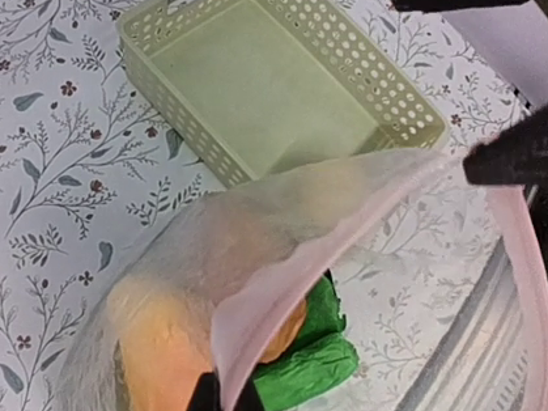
Question: L/R offset to the basket @ (272, 84) from the tips? Reply in plain English.
Answer: 5.3 centimetres right or so.

Question: How far must you still advance to be level with the basket @ (272, 84)? Reply in plain English.
Answer: Close to 41.5 centimetres.

